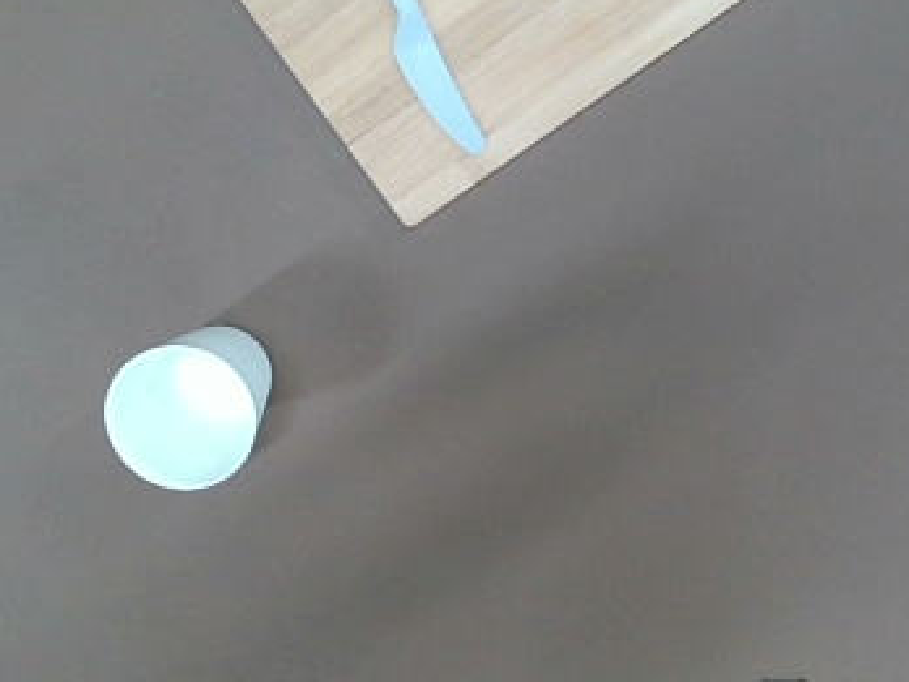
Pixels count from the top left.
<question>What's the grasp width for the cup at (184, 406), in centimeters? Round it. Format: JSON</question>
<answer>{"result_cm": 8}</answer>
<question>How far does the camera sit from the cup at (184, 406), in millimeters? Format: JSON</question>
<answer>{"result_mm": 513}</answer>
